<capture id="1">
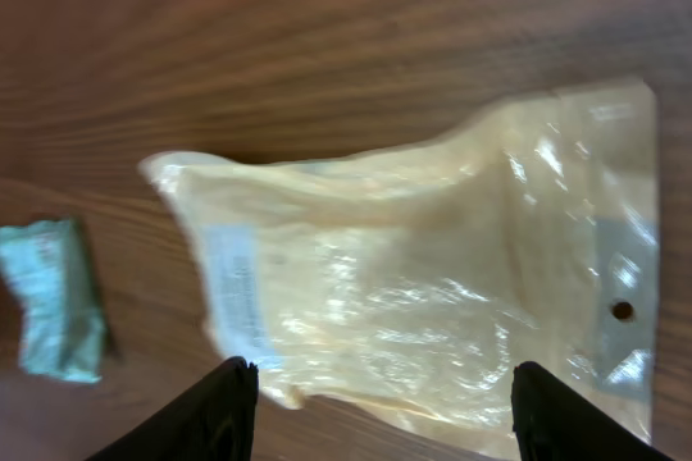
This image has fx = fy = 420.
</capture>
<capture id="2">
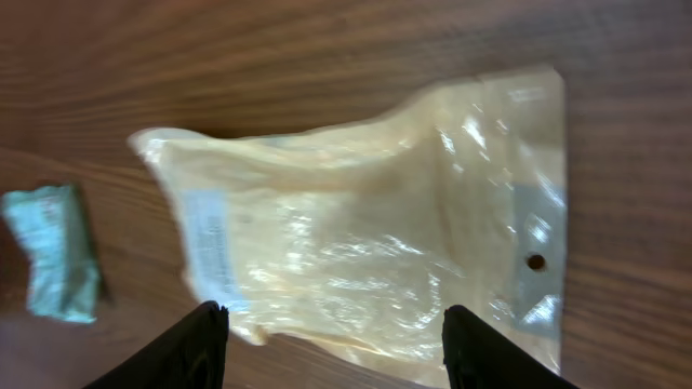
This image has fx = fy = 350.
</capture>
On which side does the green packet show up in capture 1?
Left.

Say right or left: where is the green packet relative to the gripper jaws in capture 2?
Left.

